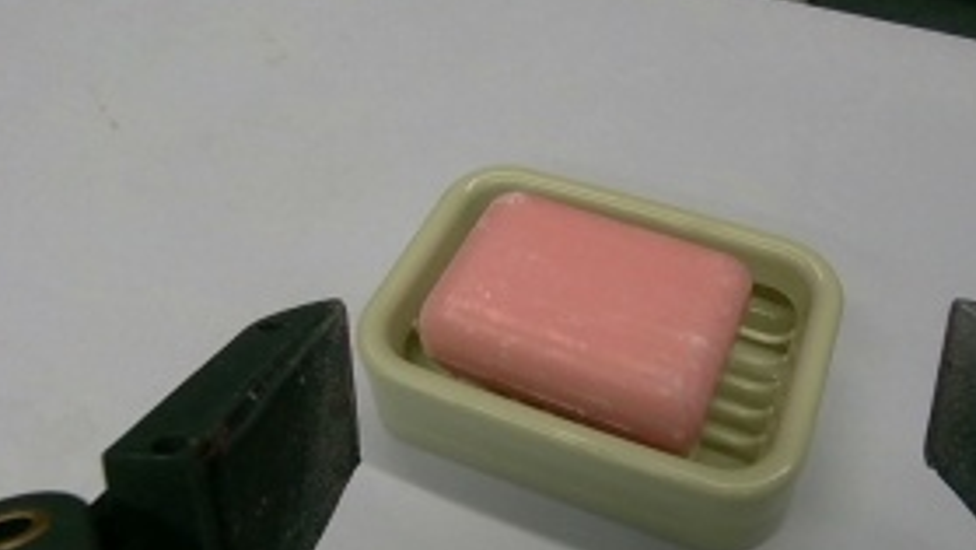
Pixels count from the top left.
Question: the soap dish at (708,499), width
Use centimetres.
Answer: Just about 12.0 cm.

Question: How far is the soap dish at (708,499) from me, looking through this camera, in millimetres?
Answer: Around 179 mm.

